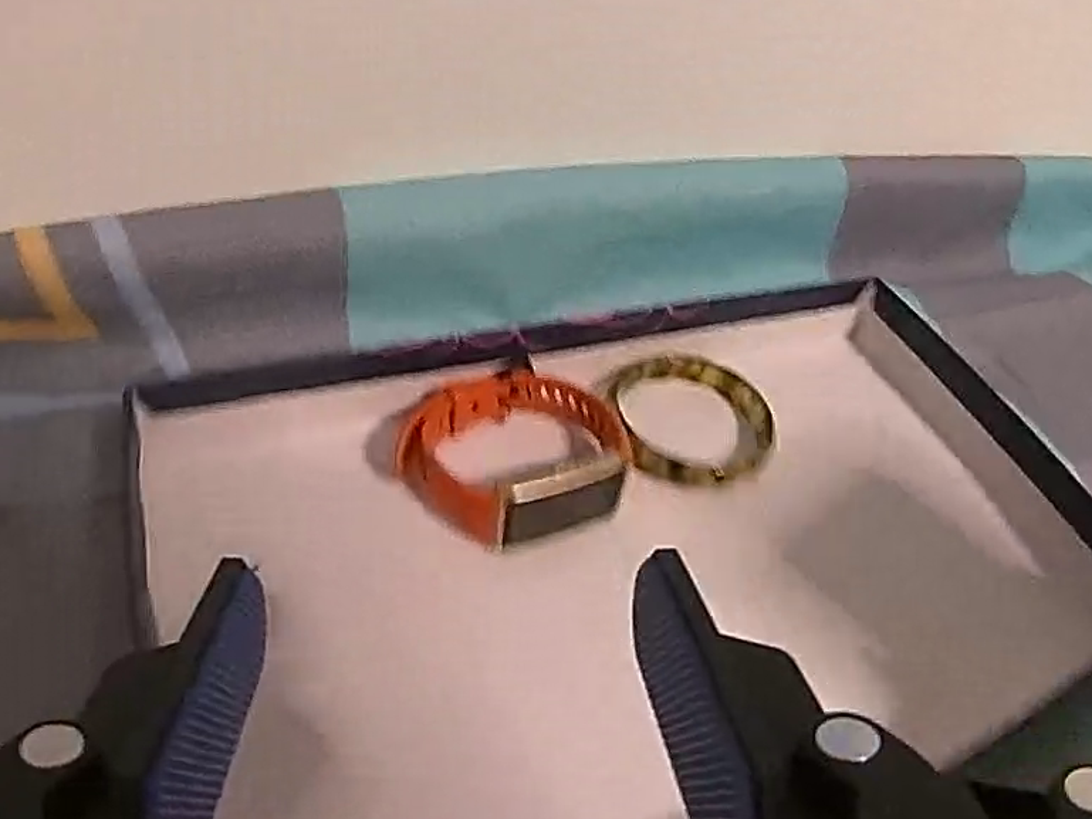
the orange watch camera depth - 0.244 m
the orange watch width - 0.073 m
